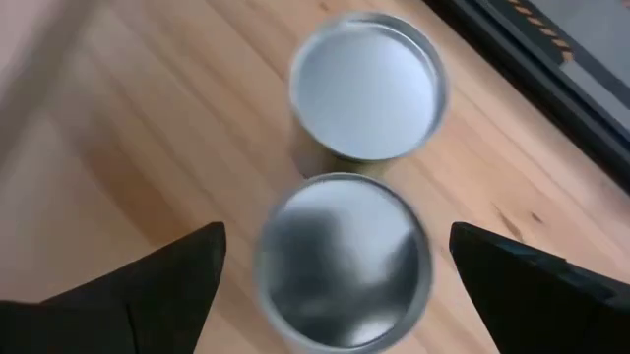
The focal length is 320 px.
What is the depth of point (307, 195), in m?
0.125
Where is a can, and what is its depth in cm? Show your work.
Pixel: (345, 273)
Endpoints: (255, 263), (431, 263)
Size in the image = 431 - 255 = 176 px
Physical size ~ 6.7 cm
Depth = focal length * physical size / size in the image = 320 * 6.7 / 176 = 12.2 cm
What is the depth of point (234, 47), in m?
0.243
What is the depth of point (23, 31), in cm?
23.8
